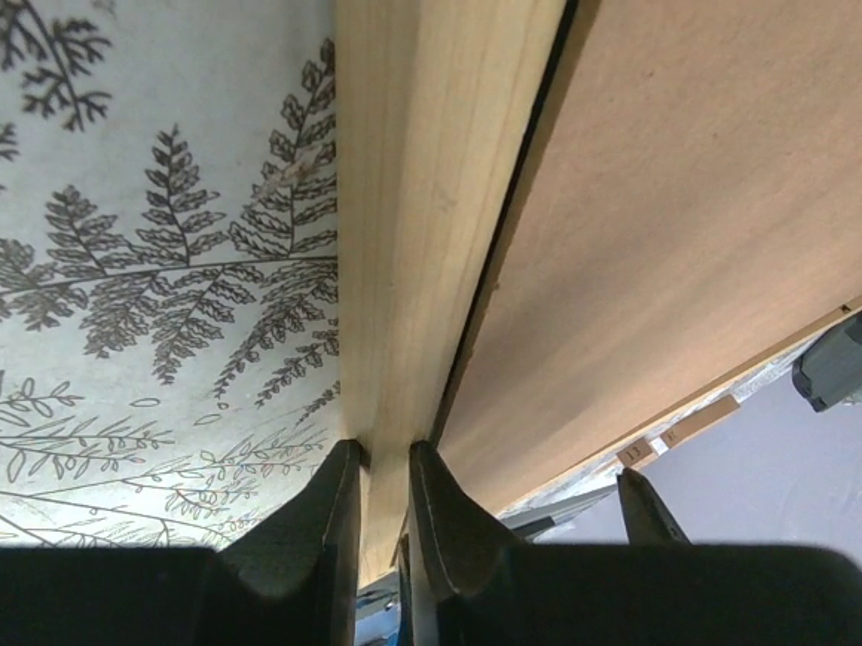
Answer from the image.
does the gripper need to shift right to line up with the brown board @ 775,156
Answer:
Yes
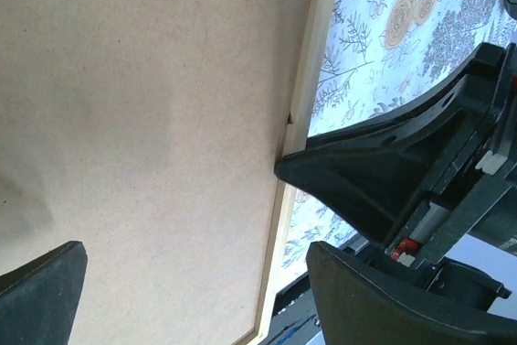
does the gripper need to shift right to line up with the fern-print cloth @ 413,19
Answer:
Yes
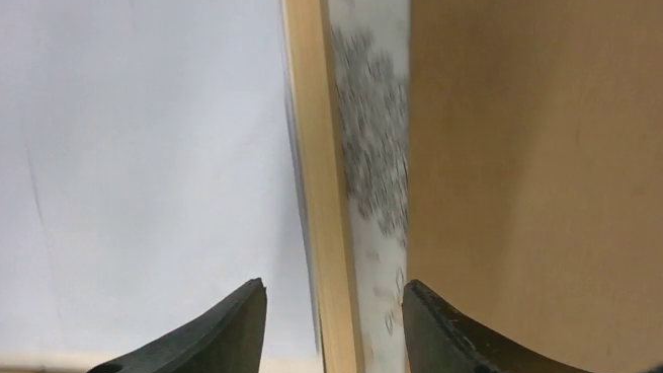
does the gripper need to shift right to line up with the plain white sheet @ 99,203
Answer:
No
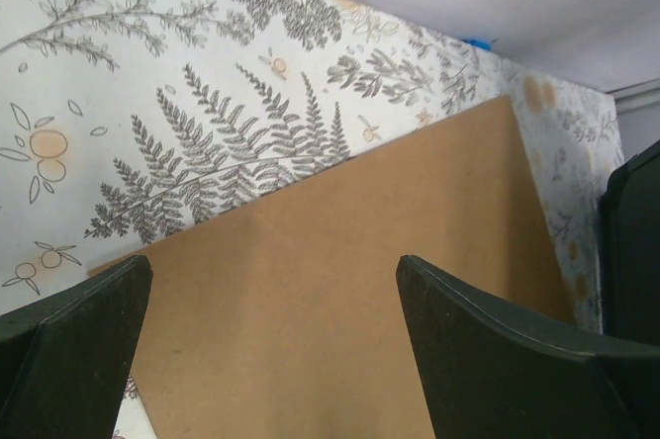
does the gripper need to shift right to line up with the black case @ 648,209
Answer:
Yes
